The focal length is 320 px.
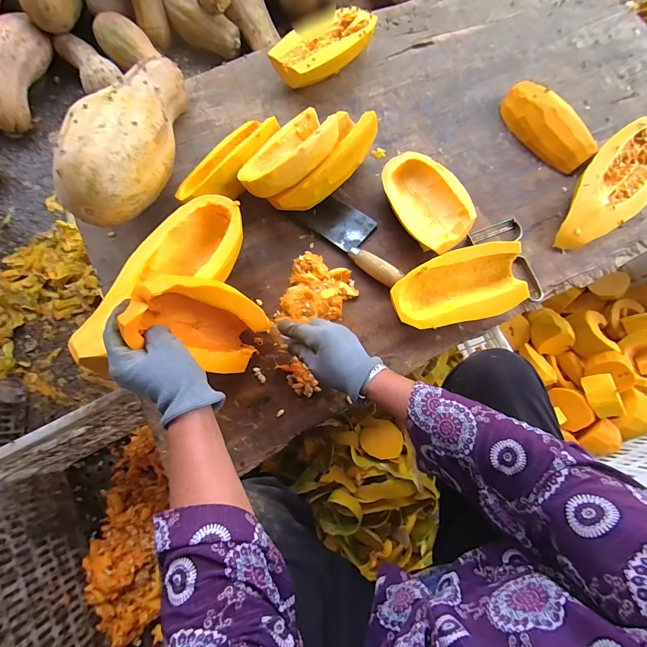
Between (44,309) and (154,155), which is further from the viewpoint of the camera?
(44,309)

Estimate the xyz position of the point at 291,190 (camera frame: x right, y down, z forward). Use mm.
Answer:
(-49, -201, 487)

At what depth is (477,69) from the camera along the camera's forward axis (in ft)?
2.174

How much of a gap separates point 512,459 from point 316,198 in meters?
0.429

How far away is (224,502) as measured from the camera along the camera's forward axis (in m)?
0.289

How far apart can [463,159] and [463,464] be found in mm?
531

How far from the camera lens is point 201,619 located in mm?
241

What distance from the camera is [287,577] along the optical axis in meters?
0.297

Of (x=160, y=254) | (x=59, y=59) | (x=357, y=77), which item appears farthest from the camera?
(x=59, y=59)

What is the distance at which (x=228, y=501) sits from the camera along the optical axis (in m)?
0.292

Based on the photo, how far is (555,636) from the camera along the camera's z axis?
0.653 feet

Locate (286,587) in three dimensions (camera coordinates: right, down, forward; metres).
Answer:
(-0.034, 0.240, 0.293)

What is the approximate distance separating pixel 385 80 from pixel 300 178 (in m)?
0.367

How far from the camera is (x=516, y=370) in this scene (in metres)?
0.389

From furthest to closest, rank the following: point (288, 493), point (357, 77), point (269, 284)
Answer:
point (357, 77) > point (269, 284) > point (288, 493)

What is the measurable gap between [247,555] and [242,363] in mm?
235

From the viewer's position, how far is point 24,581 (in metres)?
0.545

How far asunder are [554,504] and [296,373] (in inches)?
12.69

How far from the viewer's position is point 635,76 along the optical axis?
657mm

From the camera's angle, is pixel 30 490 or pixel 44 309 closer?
pixel 30 490

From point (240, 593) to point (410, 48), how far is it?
92.9 cm

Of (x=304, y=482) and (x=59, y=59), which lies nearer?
(x=304, y=482)

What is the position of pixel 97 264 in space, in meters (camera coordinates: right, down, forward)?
(-0.381, -0.100, 0.543)
